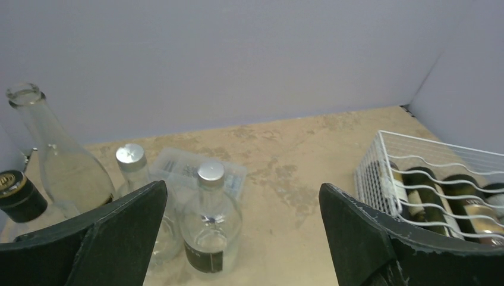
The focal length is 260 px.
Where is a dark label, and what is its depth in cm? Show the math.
Location: (205, 261)
Endpoints: (186, 255), (222, 264)
Size in the image = sqrt((222 - 186)^2 + (264 - 255)^2) = 37 px
Physical size: about 5.9 cm
Depth = focal length * physical size / size in the image = 260 * 5.9 / 37 = 41.5 cm
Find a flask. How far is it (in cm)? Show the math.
Location: (210, 215)
Endpoints: (180, 220), (241, 220)
Size in the image = 241 - 180 = 61 px
Physical size: about 8.6 cm
Depth = focal length * physical size / size in the image = 260 * 8.6 / 61 = 36.7 cm
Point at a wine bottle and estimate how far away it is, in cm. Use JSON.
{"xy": [466, 207], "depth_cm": 52.7}
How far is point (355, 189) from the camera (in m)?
0.622
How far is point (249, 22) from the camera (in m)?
0.566
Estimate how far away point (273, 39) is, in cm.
61.1
